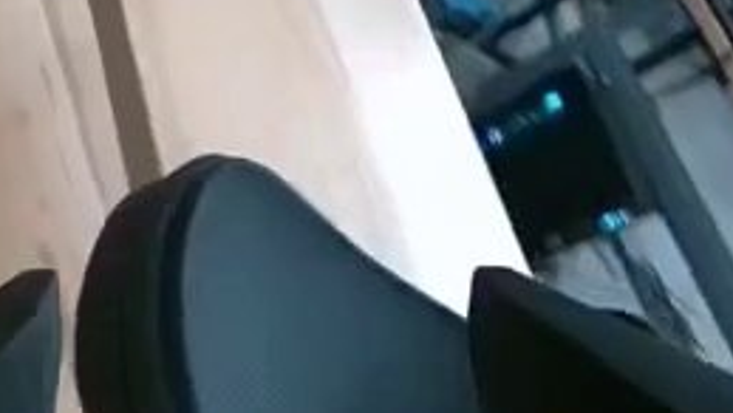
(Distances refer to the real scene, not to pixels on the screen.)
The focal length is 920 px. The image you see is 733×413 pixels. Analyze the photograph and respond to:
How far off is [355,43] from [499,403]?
0.247 meters

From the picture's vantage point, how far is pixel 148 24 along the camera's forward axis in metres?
0.232

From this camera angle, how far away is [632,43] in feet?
11.012

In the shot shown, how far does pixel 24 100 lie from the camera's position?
39.4cm

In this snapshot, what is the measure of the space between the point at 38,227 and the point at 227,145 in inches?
6.61

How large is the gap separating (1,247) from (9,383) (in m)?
0.292

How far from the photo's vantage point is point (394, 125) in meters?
0.333

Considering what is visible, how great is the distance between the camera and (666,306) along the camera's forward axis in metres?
3.085

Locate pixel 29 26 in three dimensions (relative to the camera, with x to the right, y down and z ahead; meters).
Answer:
(-0.162, -0.086, 0.419)

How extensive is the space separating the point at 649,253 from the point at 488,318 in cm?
312.4

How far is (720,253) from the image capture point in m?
2.919

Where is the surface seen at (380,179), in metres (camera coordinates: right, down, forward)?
(0.003, -0.009, 0.303)

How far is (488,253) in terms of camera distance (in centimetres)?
34.8

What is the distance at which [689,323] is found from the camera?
10.037 feet

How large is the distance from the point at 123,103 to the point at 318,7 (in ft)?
0.393

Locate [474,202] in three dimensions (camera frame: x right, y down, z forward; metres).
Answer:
(0.039, -0.002, 0.363)

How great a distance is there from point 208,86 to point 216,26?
26 mm

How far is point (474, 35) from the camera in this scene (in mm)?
3471
